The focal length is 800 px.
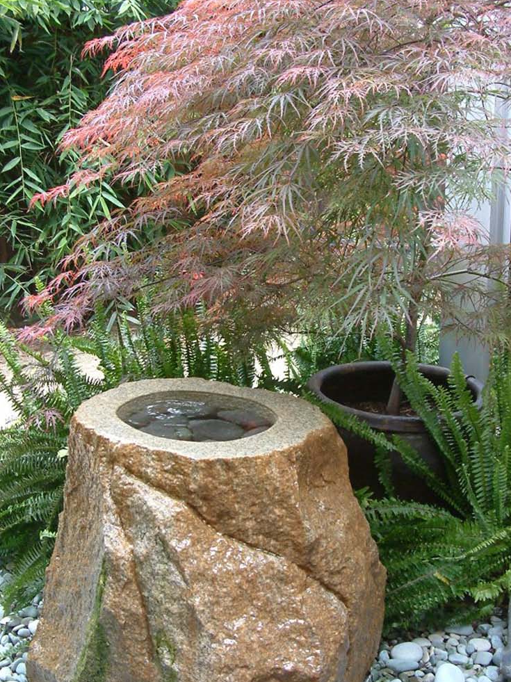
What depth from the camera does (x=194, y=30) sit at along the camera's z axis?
225 cm

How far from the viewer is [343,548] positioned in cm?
171

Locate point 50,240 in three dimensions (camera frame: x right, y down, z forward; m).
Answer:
(-1.26, -0.62, 4.97)

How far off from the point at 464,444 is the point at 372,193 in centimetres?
76

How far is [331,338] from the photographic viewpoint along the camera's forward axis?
3047 millimetres

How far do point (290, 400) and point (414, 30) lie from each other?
40.5 inches

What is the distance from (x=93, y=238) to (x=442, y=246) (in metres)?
1.42

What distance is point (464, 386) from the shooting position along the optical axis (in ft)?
7.68

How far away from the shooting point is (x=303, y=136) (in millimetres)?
1975

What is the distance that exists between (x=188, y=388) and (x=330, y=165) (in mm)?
685

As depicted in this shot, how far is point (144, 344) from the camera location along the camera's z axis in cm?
271

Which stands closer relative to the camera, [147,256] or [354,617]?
[354,617]

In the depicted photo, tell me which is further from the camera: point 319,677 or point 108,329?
point 108,329

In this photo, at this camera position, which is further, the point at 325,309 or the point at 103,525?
the point at 325,309

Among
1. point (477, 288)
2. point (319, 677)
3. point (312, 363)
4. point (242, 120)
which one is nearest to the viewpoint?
point (319, 677)

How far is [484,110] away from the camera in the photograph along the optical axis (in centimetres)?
202

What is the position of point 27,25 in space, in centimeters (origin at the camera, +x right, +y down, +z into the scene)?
(-137, -190, 482)

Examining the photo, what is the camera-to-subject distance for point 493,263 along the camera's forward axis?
2498 mm

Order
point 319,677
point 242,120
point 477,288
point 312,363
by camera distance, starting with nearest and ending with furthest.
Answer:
point 319,677 → point 242,120 → point 477,288 → point 312,363

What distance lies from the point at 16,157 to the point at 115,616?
3.92 meters

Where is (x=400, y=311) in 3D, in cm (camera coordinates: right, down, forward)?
(38, -8, 205)

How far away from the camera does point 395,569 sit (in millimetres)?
2042

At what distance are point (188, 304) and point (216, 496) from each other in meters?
1.00
